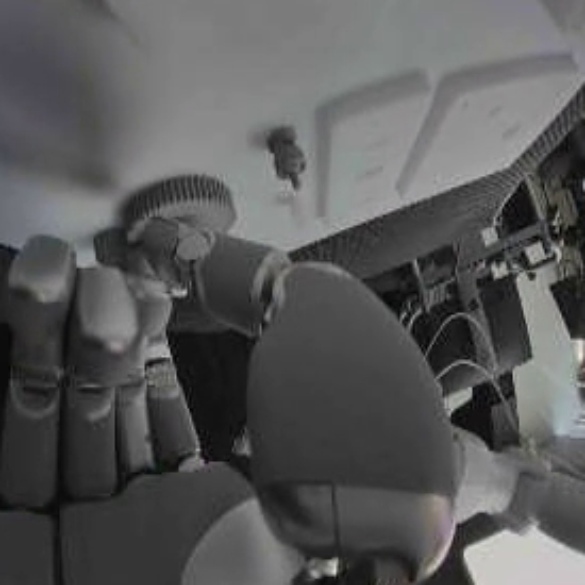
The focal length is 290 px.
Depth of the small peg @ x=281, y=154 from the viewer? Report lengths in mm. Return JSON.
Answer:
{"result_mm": 118}
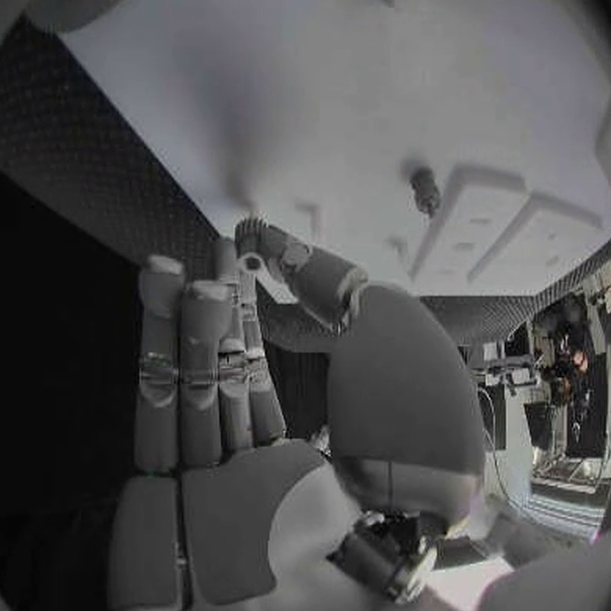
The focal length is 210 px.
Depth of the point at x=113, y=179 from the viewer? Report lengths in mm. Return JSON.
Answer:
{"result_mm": 97}
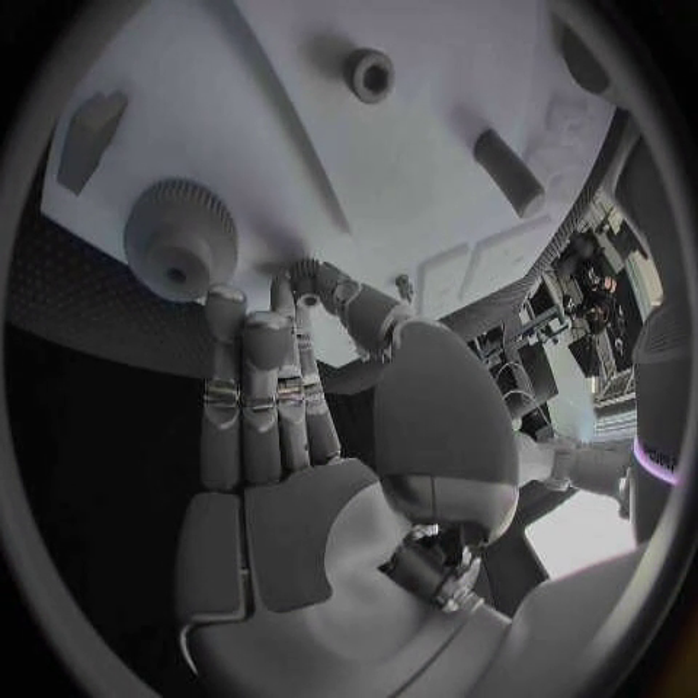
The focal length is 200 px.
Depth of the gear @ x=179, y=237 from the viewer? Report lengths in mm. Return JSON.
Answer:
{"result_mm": 60}
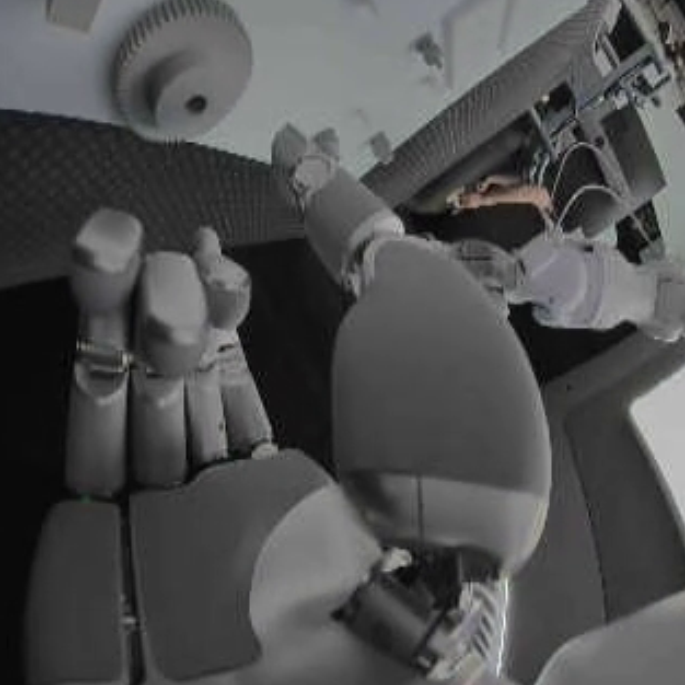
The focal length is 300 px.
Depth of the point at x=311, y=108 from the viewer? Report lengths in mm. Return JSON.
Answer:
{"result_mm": 175}
